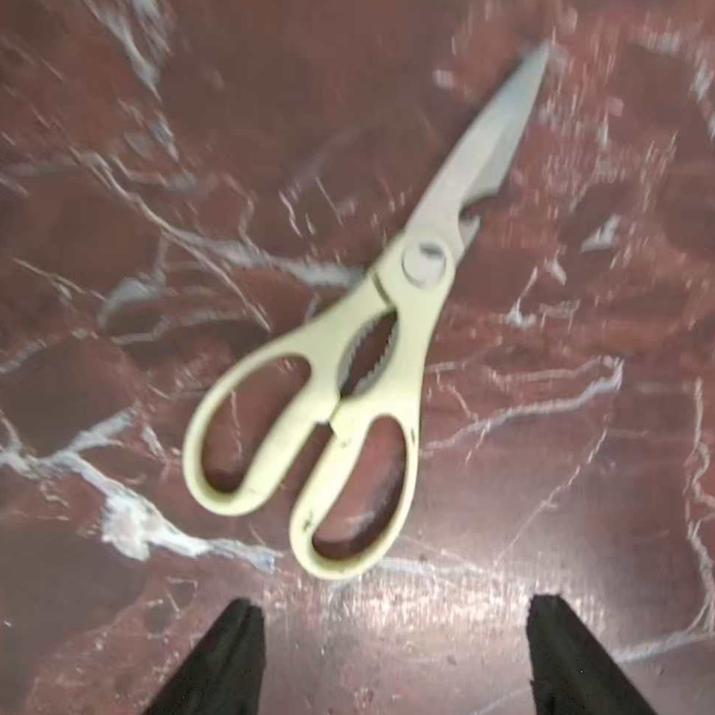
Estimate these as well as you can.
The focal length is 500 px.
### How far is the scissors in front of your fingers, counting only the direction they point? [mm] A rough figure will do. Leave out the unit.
103

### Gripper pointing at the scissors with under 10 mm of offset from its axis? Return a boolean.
false

